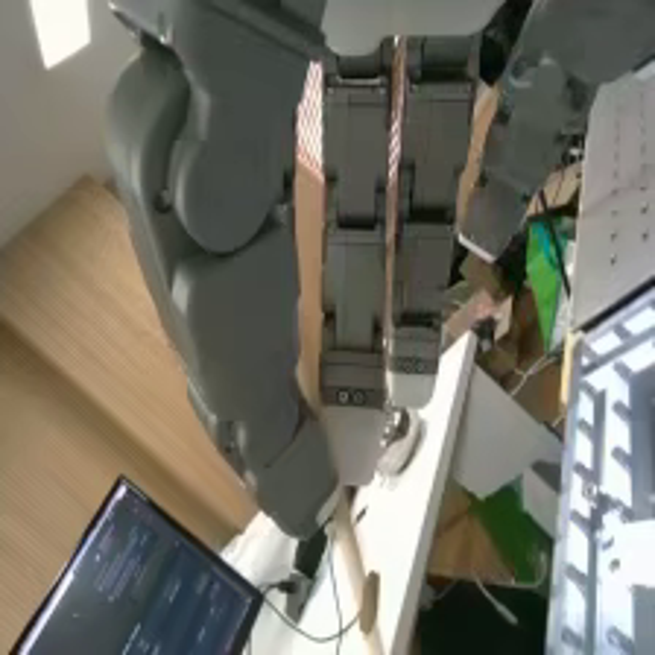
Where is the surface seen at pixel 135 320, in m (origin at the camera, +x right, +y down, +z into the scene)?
(-1.181, -0.025, 2.410)

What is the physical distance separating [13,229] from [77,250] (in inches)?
13.12

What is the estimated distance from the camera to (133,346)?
2.363 m

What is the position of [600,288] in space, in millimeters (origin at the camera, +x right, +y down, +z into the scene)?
(209, -22, 308)

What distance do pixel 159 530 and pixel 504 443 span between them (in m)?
0.624

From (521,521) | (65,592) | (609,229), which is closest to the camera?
(609,229)

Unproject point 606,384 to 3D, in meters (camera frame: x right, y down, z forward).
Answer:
(0.179, 0.029, 0.258)

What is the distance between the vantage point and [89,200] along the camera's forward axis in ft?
8.415

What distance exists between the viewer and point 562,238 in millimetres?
1584

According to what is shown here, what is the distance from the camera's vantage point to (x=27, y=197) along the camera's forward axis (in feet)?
7.476

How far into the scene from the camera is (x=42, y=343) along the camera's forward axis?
7.419ft

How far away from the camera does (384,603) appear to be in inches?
19.96

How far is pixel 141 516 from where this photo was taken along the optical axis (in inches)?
29.20

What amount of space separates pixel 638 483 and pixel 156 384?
2432mm

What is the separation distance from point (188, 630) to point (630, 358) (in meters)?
0.730

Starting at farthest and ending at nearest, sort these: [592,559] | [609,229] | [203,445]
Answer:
[203,445], [609,229], [592,559]

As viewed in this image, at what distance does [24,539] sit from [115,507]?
6.212ft

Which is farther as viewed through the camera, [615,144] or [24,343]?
[24,343]

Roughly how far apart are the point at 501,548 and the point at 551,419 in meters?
0.636

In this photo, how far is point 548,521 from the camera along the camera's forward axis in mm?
855

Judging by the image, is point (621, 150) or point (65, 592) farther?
point (65, 592)

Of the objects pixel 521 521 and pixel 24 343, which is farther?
pixel 24 343

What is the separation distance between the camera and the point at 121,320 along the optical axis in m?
2.393
